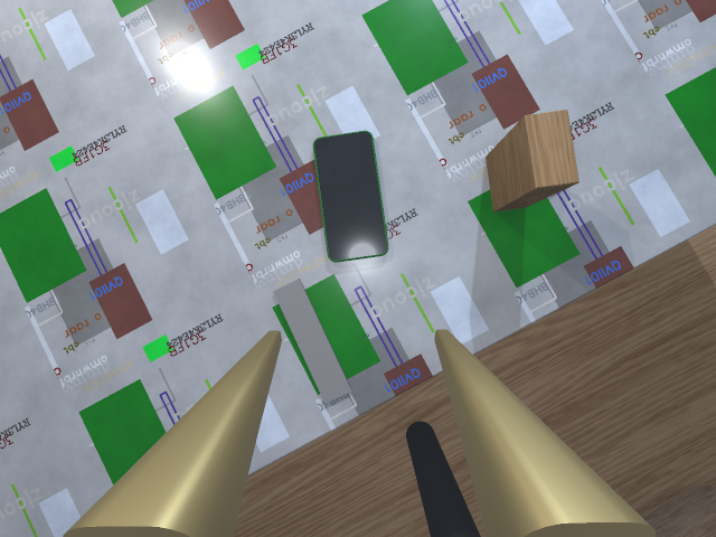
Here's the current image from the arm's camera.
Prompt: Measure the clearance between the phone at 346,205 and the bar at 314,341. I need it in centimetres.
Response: 4.2

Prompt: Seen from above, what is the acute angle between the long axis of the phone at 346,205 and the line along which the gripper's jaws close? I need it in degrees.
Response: 83

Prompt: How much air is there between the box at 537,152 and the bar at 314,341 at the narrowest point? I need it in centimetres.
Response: 23.6

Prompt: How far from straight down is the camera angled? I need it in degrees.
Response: 3

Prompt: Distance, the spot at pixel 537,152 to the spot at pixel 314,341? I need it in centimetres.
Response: 28.9

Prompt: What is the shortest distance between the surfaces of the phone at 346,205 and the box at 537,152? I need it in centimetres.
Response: 12.5

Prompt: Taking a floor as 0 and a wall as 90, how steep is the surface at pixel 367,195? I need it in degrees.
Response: 0

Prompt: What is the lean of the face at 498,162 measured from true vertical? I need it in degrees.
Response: 0

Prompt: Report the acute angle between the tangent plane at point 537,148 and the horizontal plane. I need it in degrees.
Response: 1

